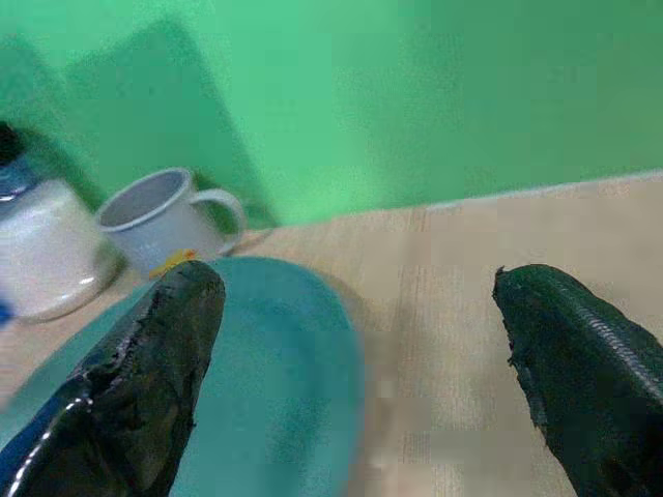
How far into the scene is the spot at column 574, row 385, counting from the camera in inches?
about 3 in

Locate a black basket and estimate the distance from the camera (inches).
not in frame

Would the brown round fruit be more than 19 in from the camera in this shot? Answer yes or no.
not in the image

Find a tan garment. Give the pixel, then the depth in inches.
not found

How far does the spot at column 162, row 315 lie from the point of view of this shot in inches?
about 3 in

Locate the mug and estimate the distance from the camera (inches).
column 155, row 217, 13 in

